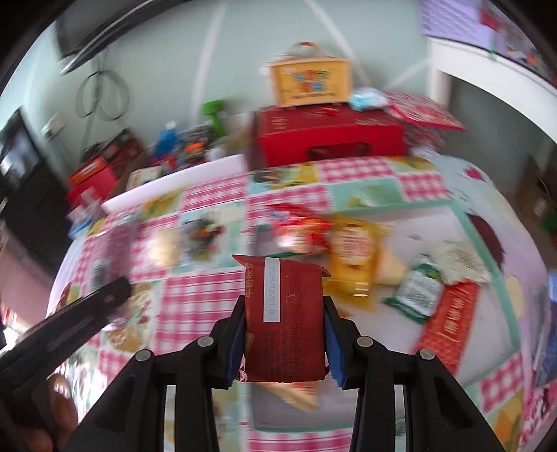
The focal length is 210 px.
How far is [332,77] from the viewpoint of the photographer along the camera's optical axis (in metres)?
0.414

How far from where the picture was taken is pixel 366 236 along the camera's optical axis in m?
0.203

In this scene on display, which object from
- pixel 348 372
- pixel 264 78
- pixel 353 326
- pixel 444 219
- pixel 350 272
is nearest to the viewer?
pixel 348 372

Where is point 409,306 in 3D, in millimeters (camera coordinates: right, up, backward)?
(123, -59, -174)

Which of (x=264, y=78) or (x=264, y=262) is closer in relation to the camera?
(x=264, y=262)

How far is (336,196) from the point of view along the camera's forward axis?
0.999 feet

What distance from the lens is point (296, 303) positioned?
0.102 meters

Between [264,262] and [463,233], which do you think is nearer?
[264,262]

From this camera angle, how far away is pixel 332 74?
1.336ft

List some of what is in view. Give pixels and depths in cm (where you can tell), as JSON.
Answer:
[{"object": "dark red snack packet", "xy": [284, 313], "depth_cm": 10.0}, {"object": "pale green tray", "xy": [487, 264]}]

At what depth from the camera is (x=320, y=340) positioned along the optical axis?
0.094 m

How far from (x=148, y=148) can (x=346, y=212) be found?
2.433 feet

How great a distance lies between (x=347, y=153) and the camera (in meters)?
0.425

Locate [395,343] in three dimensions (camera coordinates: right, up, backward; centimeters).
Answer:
(11.2, -9.8, -17.5)

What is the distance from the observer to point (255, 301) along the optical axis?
102 millimetres

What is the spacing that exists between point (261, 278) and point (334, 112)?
1.564ft

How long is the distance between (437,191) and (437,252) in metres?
0.159

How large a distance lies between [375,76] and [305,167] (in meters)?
0.488
